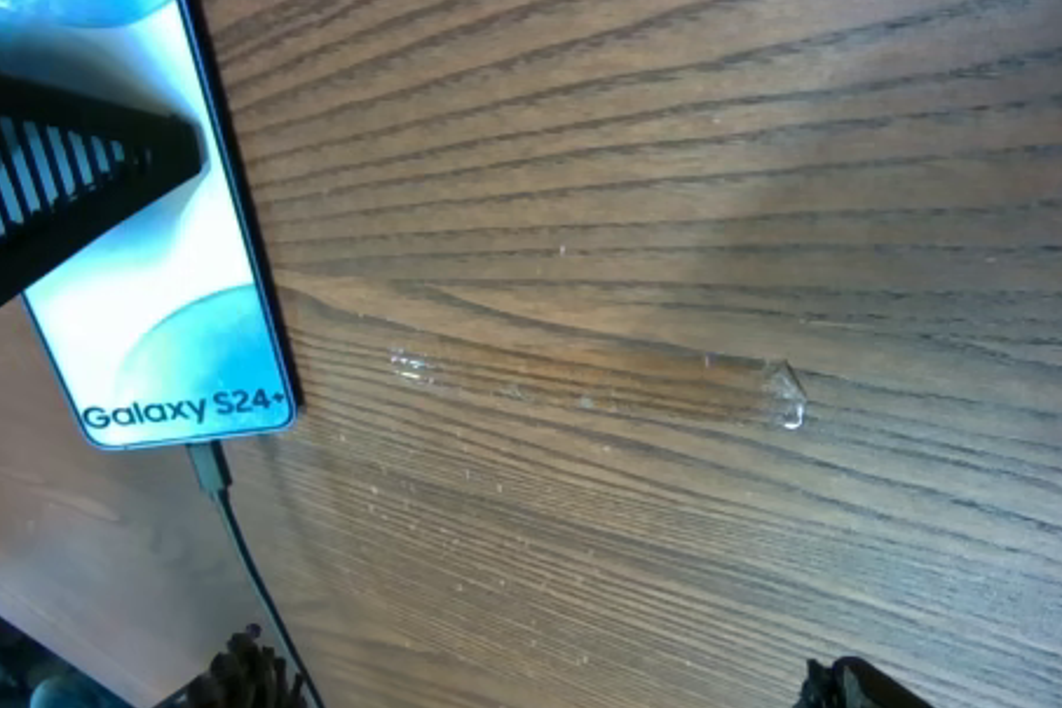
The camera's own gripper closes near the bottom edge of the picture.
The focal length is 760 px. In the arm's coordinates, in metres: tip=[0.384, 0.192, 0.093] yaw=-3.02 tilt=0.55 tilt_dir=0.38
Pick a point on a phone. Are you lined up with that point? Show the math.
Phone: pixel (155, 310)
Spot straight below the gripper: (804, 363)
Error right in the picture ≈ -0.219 m
Error up in the picture ≈ -0.032 m, after correcting for the viewing angle (in raw pixels, the point is above the landing spot)
Picture right, in the arm's axes = (cos(yaw), sin(yaw)) = (cos(-3.02), sin(-3.02)) = (-0.993, -0.121)
Picture up, in the arm's axes = (-sin(yaw), cos(yaw)) = (0.121, -0.993)
Move = error right × picture right + error up × picture up = -0.219 × (-0.993, -0.121) + (-0.032) × (0.121, -0.993) = (0.214, 0.058) m
Goal = tip + move = (0.384, 0.192) + (0.214, 0.058) = (0.598, 0.250) m
Distance to move = √(0.214² + 0.058²) = 0.222 m
Lined up (within 0.02 m)? 0.222 ≥ 0.02, so no
